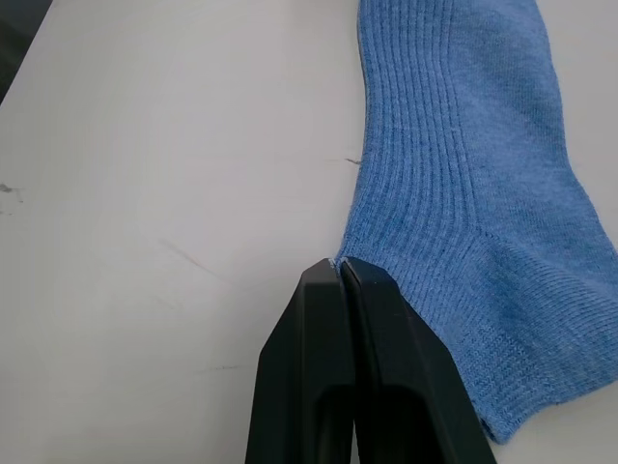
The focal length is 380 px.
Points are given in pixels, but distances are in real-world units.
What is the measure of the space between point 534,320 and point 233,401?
0.252ft

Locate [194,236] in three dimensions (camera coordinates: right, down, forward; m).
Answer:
(-0.030, 0.002, 0.100)

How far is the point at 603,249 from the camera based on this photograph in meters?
0.113

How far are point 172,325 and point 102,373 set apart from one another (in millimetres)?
18

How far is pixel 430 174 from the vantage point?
0.112m

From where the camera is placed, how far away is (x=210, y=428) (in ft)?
0.280

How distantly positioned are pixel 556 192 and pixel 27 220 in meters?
0.154

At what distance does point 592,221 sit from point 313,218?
0.088 m

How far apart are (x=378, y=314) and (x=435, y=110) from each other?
3.20 inches

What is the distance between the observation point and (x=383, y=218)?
10.6cm

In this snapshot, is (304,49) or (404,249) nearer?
(404,249)

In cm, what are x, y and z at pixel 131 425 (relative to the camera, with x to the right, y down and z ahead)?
(-3.9, 4.3, 8.3)

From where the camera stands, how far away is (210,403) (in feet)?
0.286

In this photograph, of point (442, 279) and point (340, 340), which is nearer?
point (340, 340)

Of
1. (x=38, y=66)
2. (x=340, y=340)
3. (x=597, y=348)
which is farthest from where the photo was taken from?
(x=38, y=66)

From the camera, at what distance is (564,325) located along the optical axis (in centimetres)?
9.2

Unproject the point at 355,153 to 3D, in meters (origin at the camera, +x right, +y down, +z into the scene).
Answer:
(0.015, -0.024, 0.117)

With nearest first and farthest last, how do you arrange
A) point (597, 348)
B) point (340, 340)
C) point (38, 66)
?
point (340, 340) < point (597, 348) < point (38, 66)

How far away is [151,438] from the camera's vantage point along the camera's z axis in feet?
0.272

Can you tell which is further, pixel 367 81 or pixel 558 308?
pixel 367 81

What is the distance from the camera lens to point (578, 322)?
0.092 meters

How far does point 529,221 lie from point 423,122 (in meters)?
0.044

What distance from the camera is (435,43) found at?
0.133 metres
